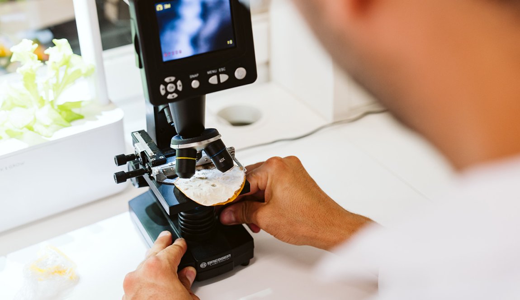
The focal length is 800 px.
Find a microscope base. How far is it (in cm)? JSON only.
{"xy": [198, 251], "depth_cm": 91.8}
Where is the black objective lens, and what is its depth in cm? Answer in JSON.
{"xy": [219, 155], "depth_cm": 86.5}
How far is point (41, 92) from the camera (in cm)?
100.6
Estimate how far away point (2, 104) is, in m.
0.971
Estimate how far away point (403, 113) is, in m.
0.479
